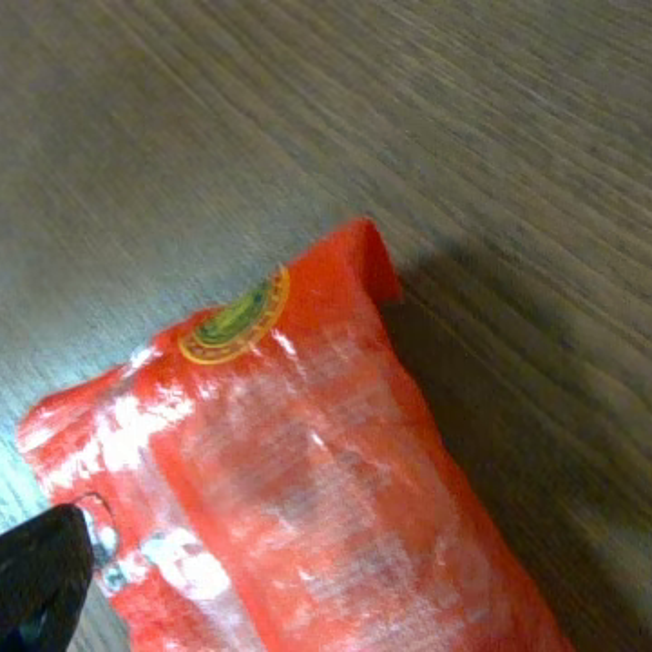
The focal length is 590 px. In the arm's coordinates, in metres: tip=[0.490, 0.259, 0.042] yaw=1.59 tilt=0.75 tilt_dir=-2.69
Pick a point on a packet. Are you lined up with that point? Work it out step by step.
Packet: pixel (287, 473)
Going straight down, the gripper lands at: (390, 533)
Gap right in the picture ≈ -0.021 m
Gap up in the picture ≈ 0.010 m
Picture right, in the arm's axes = (cos(yaw), sin(yaw)) = (cos(1.59), sin(1.59)) = (-0.019, 1.000)
Picture up, in the arm's axes = (-sin(yaw), cos(yaw)) = (-1.000, -0.019)
Move = gap right × picture right + gap up × picture up = -0.021 × (-0.019, 1.000) + 0.010 × (-1.000, -0.019) = (-0.010, -0.021) m
Target = tip + move = (0.490, 0.259) + (-0.010, -0.021) = (0.480, 0.238) m
Length of the move = √((-0.010)² + (-0.021)²) = 0.023 m
Lined up (within 0.02 m)? 0.023 ≥ 0.02, so no
